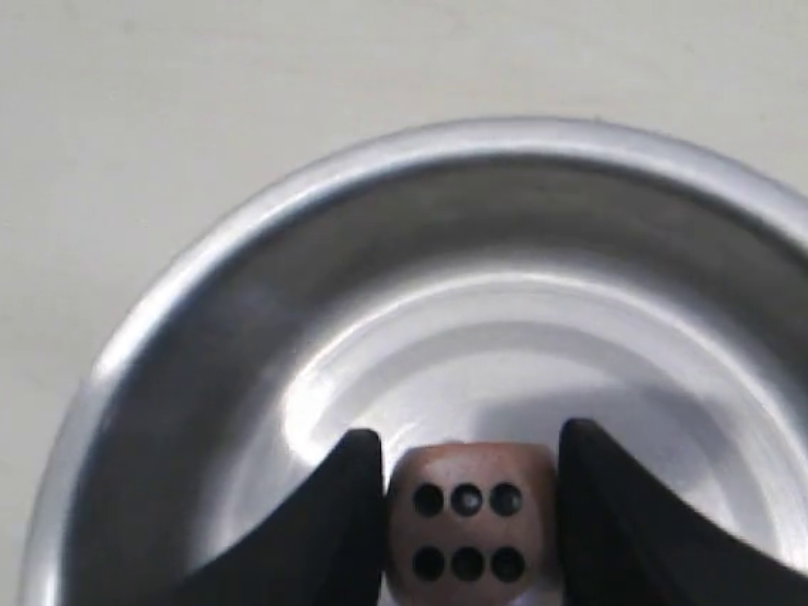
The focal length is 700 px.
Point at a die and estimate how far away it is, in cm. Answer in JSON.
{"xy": [470, 505], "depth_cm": 11.3}
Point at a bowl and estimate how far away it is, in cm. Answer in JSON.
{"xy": [467, 280], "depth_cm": 17.1}
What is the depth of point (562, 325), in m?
0.168
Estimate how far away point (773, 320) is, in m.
0.142
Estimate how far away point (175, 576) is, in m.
0.159
